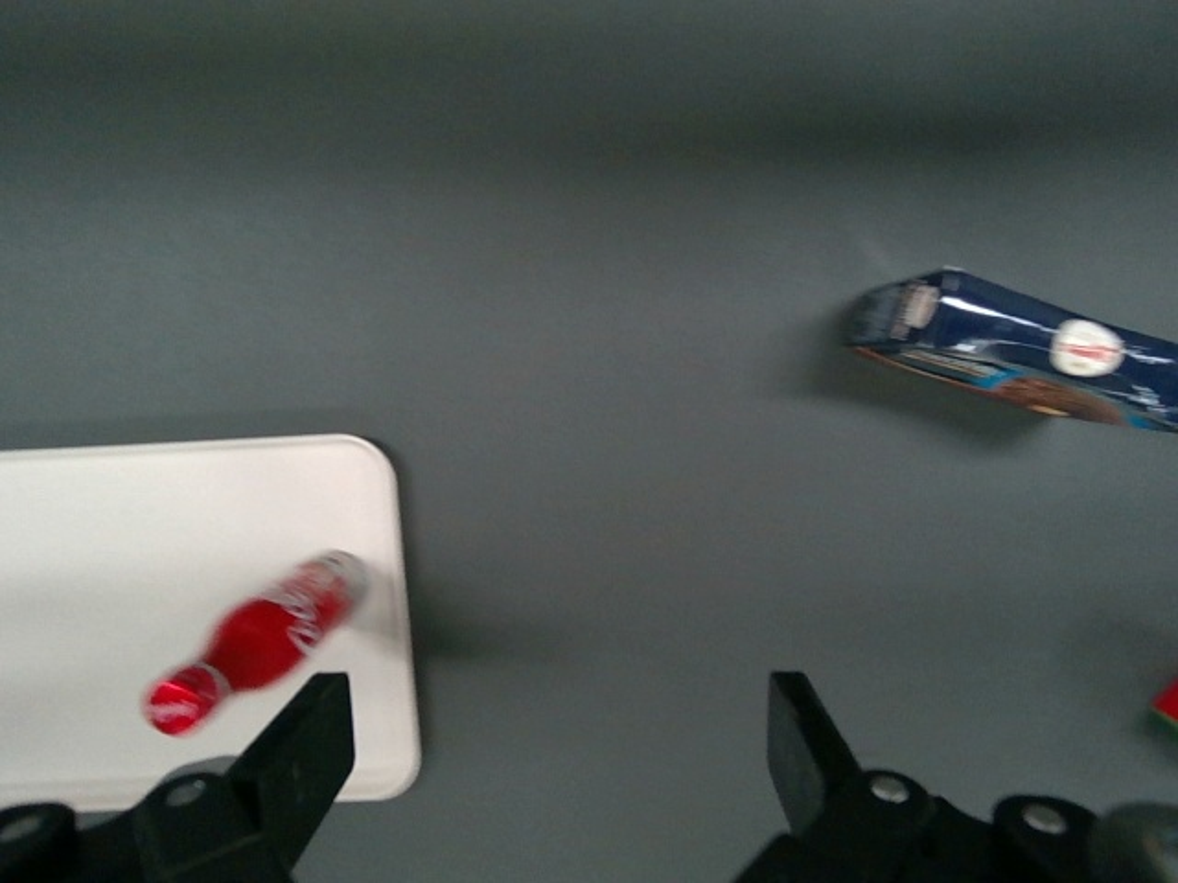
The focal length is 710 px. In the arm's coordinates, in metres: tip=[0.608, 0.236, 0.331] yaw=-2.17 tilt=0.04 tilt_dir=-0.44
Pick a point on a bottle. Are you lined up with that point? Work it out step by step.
Bottle: at (267, 633)
Going straight down, the gripper lands at: (589, 475)
Gap right in the picture: about -0.172 m
Gap up in the picture: about -0.067 m
Picture right, in the arm's axes = (cos(yaw), sin(yaw)) = (cos(-2.17), sin(-2.17)) = (-0.564, -0.826)
Picture up, in the arm's axes = (-sin(yaw), cos(yaw)) = (0.826, -0.564)
Move = gap right * picture right + gap up * picture up = -0.172 * (-0.564, -0.826) + (-0.067) * (0.826, -0.564) = (0.042, 0.180) m
Target = tip + move = (0.608, 0.236) + (0.042, 0.180) = (0.650, 0.416) m
Length of the move = sqrt(0.042^2 + 0.180^2) = 0.185 m
Lined up (within 0.02 m)? 0.185 >= 0.02, so no
